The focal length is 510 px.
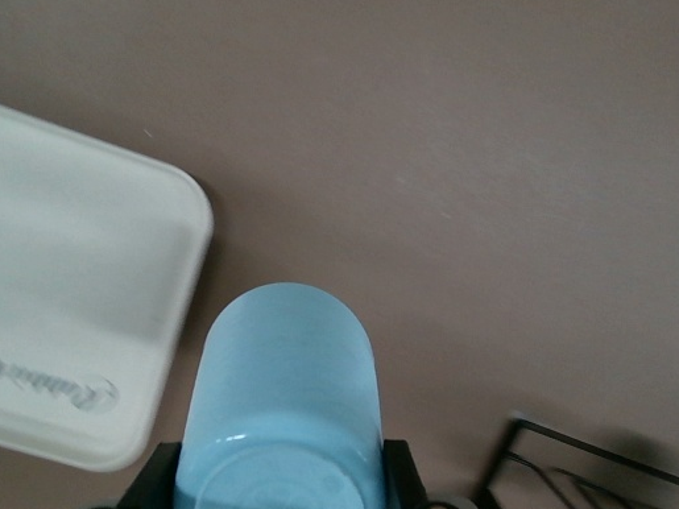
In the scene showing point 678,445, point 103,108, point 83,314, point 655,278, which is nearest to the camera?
point 103,108

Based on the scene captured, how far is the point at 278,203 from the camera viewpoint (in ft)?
1.095

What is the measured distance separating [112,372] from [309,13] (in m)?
0.268

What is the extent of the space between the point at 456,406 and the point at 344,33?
0.266 m

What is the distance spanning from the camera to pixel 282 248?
34.0cm

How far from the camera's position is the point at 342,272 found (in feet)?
1.137

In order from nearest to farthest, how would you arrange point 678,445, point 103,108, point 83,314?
point 103,108, point 83,314, point 678,445

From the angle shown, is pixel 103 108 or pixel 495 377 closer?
pixel 103 108

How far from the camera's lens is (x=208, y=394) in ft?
0.487

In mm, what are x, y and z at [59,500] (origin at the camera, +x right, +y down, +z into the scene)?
(-205, 181, 357)

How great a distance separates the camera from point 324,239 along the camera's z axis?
0.341m

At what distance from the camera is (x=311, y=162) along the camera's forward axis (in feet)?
1.086

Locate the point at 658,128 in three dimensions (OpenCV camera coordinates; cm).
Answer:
(21.0, -8.3, 34.8)

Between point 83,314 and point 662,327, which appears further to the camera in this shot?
point 662,327

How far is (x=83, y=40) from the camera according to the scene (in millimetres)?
304

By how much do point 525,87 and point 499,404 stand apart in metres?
0.220

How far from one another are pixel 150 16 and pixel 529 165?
25.6 cm

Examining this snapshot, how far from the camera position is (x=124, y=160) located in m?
0.318

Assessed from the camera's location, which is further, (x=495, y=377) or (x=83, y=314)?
(x=495, y=377)

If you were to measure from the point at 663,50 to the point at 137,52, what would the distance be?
1.088 feet

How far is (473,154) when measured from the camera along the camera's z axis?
1.115 ft

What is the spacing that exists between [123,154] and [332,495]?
0.263 metres

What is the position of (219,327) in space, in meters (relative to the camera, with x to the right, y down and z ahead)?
(-0.045, 0.028, 0.190)
